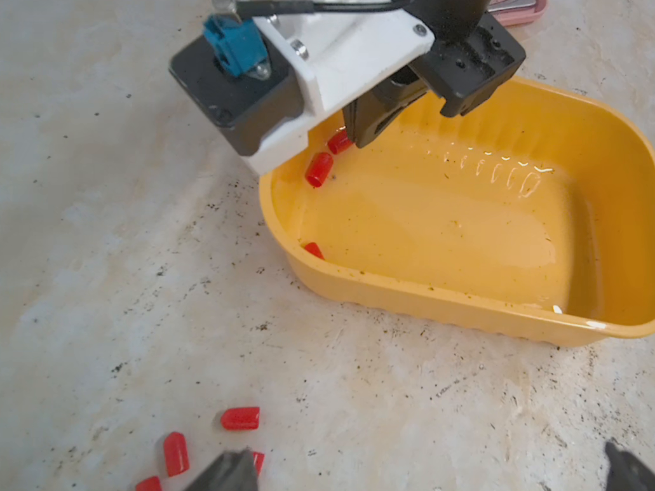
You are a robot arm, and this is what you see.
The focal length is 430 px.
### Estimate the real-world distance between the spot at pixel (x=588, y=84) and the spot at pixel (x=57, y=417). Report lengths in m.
about 0.450 meters

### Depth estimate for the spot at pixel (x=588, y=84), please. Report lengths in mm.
about 360 millimeters

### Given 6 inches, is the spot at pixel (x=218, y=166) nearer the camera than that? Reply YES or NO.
NO

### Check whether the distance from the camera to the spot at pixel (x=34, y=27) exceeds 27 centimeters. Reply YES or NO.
YES

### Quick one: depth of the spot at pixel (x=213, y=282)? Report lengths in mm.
about 265 millimeters

